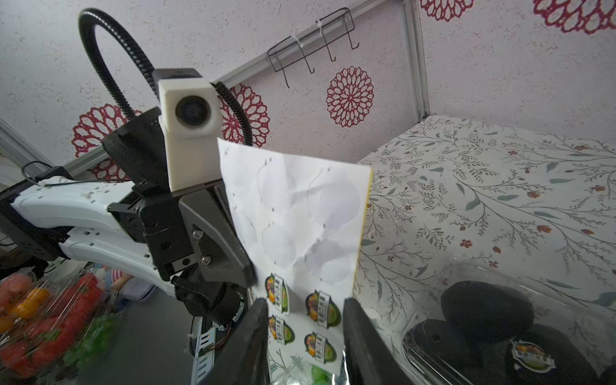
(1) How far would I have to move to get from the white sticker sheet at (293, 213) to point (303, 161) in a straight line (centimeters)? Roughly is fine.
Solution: 2
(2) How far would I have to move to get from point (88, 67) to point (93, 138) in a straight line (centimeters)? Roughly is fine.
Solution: 15
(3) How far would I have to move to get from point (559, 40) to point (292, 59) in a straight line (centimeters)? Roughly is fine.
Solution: 55
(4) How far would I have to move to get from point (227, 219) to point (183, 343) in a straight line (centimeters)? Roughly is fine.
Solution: 48
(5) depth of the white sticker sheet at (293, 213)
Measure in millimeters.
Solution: 93
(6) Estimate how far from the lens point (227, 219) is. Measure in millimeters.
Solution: 141
